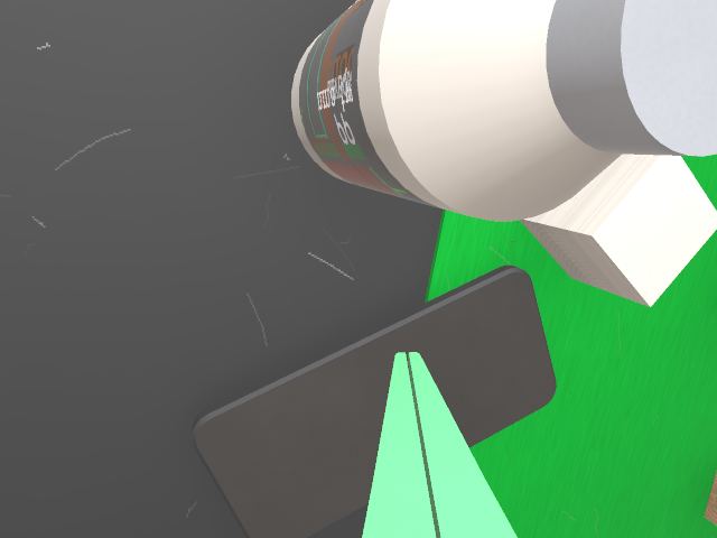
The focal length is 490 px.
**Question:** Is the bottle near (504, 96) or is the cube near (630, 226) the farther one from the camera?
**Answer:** the cube

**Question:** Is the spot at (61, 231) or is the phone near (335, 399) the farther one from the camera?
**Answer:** the phone near (335, 399)

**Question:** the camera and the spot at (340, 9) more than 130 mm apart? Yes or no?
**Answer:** yes

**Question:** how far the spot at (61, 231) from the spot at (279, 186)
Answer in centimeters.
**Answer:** 7 cm

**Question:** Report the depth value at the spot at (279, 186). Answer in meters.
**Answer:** 0.18 m

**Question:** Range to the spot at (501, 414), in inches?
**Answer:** 9 in

